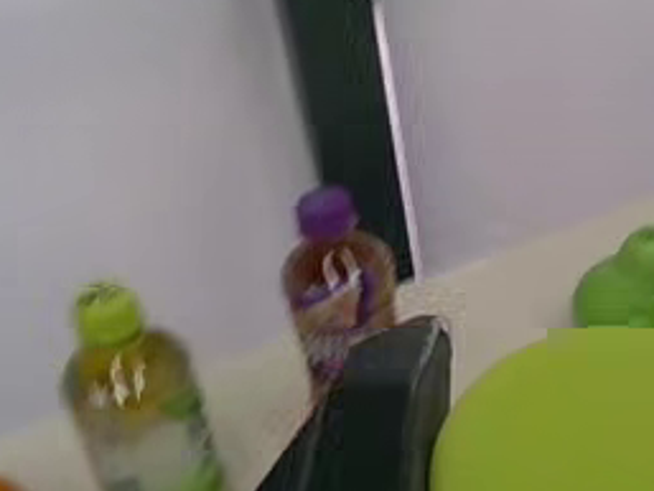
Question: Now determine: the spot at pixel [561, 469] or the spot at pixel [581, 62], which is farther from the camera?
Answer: The spot at pixel [581, 62].

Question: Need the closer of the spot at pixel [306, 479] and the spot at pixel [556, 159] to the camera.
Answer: The spot at pixel [306, 479].

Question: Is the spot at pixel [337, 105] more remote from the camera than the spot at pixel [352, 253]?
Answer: Yes.

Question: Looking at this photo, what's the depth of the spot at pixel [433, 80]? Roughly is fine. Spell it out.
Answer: Eight hundred twenty-two millimetres.

